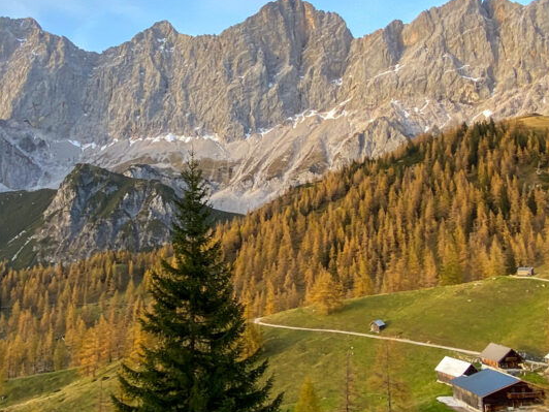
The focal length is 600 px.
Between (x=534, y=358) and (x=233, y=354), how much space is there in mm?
65296

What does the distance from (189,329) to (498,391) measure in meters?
53.9

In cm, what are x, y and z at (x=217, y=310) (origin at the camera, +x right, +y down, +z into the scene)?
(-286, 495, 2876)

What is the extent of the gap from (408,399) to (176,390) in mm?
27393

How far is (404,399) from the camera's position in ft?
158

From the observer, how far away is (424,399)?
250ft

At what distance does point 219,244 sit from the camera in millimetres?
29884

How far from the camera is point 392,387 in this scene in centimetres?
4738

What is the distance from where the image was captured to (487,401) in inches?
2795

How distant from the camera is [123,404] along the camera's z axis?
92.5ft

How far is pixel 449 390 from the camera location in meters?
77.6

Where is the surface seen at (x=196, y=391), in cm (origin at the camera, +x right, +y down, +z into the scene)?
(-358, 823, 2696)

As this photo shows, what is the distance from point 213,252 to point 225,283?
1.68 metres

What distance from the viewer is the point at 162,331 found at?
2814 centimetres

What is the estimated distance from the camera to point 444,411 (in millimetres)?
72625

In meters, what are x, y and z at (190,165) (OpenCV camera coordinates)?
(-4.60, -2.11, 31.67)

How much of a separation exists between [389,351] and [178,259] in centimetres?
2577
